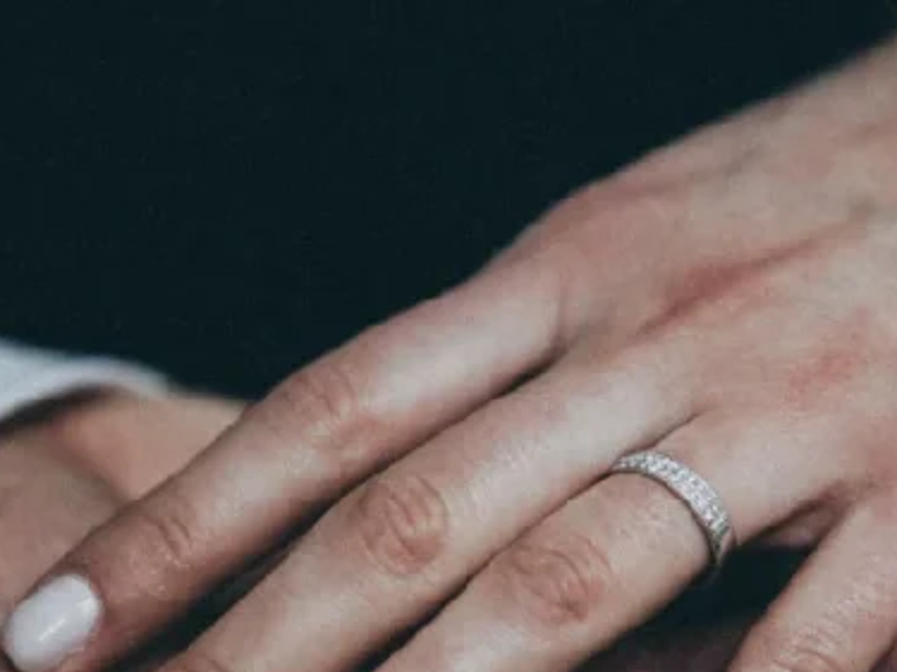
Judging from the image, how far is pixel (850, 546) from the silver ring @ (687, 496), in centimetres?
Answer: 2.2cm or so.
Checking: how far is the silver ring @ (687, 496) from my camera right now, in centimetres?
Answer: About 27.7cm from the camera.
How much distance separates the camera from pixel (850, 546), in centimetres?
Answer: About 28.0cm.
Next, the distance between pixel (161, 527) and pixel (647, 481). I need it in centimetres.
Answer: About 6.2cm apart.
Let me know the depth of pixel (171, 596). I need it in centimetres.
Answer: 27.4cm.
